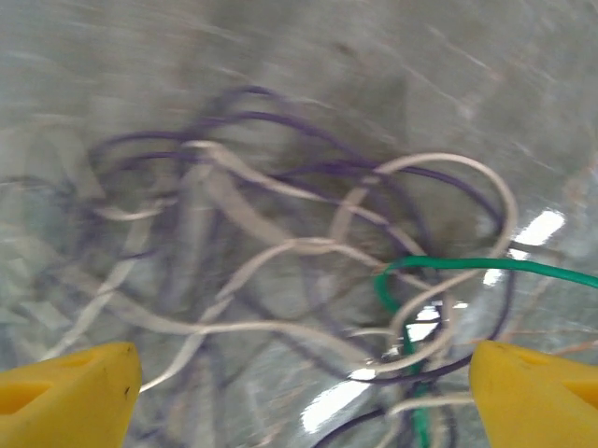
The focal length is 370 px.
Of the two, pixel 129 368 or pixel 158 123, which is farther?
pixel 158 123

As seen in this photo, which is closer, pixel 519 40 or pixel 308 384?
pixel 519 40

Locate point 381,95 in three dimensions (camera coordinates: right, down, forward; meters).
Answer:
(0.023, -0.037, 0.106)

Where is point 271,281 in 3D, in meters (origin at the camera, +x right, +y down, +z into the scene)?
(-0.011, 0.021, 0.128)

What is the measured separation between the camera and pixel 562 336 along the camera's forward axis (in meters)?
0.118

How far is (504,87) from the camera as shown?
0.101 metres

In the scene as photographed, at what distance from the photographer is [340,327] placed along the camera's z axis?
0.422ft

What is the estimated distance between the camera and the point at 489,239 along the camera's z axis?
0.370 feet

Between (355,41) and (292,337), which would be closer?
(355,41)

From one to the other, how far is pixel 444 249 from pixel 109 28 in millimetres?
125

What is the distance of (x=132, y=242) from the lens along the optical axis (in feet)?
0.432

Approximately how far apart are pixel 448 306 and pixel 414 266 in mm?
19

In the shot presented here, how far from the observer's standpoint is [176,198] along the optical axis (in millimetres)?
124

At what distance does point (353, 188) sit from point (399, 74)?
0.116 feet

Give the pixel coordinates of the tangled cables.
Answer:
(308, 252)

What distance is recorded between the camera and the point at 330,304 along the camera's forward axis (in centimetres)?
12.7

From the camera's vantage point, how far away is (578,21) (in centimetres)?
9.4

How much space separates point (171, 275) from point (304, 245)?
2.00 inches
